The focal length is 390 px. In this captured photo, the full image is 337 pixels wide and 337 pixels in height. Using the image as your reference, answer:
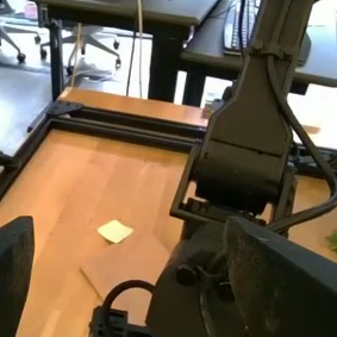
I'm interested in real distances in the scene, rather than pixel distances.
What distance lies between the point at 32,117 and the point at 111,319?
6.843 feet

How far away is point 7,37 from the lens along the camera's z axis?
2.84 metres

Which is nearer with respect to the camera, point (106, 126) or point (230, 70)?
point (106, 126)

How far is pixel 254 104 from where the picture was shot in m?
0.32

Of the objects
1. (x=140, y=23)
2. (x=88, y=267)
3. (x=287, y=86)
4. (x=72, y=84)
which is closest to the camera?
(x=287, y=86)

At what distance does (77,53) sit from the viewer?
107.31 inches

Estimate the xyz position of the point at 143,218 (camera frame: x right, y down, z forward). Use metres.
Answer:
(-0.040, 0.076, 0.587)

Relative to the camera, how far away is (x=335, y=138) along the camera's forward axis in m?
0.79

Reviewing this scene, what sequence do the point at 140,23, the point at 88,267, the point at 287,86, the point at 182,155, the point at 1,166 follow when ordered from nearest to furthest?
the point at 287,86 → the point at 88,267 → the point at 1,166 → the point at 182,155 → the point at 140,23

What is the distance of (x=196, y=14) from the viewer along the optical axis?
36.30 inches

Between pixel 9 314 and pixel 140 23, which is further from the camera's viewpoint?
pixel 140 23

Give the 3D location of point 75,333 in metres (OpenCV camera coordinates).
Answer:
(-0.106, 0.190, 0.429)

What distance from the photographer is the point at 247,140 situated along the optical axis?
313mm

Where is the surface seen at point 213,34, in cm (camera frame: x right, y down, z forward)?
(11.1, -34.7, 102.8)

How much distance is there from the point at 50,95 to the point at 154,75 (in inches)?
64.86

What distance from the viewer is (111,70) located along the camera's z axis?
9.204 feet

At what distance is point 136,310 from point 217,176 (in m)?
0.24

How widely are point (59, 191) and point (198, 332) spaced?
1.348ft

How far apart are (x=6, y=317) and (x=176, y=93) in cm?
100.4

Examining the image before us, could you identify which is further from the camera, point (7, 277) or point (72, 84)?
point (72, 84)

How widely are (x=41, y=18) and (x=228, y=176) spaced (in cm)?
91.3

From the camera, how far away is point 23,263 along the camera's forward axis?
0.09m

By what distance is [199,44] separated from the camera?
96.6cm
